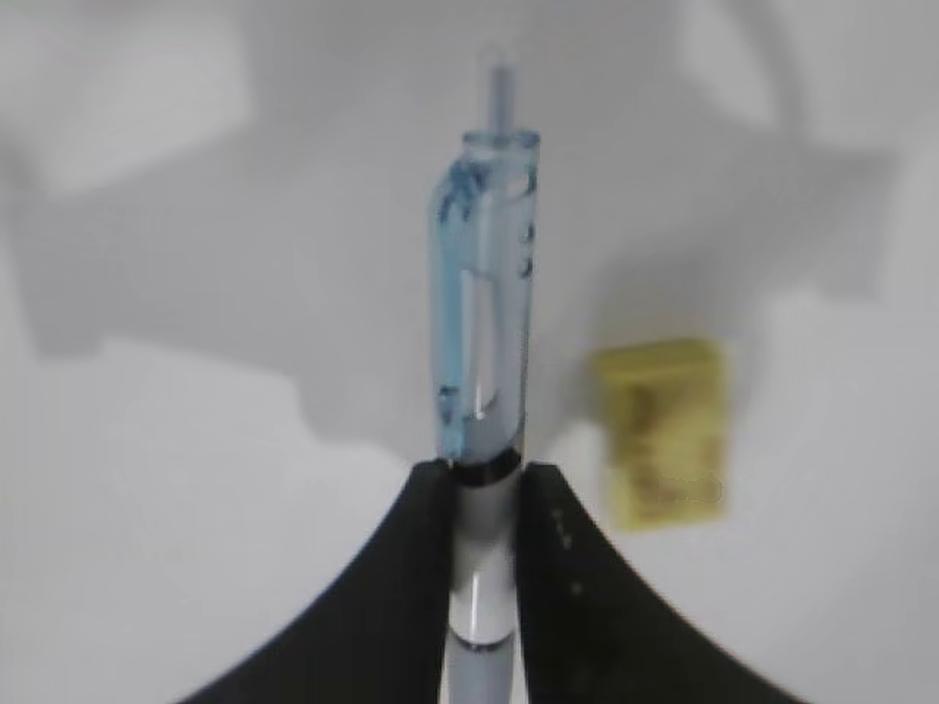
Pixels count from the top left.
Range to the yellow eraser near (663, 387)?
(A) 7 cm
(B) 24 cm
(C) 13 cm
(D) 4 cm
(C)
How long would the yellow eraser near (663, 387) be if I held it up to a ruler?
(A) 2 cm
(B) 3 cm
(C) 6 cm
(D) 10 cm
(B)
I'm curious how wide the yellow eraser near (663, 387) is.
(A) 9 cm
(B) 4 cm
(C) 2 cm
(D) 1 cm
(C)
